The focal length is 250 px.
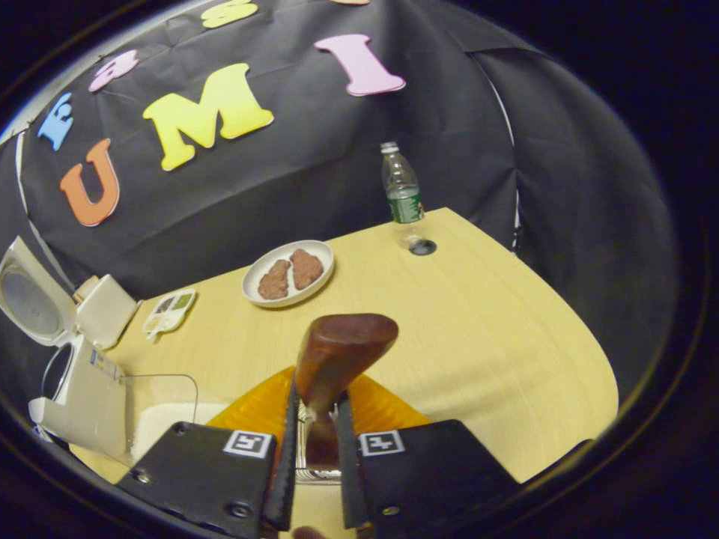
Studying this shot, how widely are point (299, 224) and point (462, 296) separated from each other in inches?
19.10

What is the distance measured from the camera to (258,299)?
0.425 m

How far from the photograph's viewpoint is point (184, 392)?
258 mm

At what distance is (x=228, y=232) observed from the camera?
60.5 centimetres

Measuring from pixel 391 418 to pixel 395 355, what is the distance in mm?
197

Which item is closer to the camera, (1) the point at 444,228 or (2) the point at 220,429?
(2) the point at 220,429

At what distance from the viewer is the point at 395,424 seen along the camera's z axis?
0.082 metres

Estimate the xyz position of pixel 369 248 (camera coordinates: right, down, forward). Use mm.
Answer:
(22, -50, 501)

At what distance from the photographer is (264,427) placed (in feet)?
0.235

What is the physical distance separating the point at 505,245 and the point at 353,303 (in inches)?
30.28

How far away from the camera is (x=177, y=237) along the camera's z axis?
56.8cm

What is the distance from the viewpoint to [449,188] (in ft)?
2.222

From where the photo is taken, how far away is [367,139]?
0.565 metres

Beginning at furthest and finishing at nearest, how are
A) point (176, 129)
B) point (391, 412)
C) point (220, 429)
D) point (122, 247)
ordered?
1. point (122, 247)
2. point (176, 129)
3. point (391, 412)
4. point (220, 429)

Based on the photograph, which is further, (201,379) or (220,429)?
(201,379)

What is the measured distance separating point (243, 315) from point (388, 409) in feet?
1.297

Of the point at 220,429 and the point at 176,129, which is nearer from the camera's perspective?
the point at 220,429

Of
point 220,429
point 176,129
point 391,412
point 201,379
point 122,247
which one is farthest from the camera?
point 122,247

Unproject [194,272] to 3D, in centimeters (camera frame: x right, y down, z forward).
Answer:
(-51.5, 1.0, 63.2)

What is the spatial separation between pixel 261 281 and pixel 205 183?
372 millimetres

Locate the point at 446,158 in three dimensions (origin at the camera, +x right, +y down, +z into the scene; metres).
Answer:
(0.279, -0.374, 0.625)

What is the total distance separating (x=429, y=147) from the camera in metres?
0.603

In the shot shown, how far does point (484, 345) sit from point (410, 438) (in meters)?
0.230
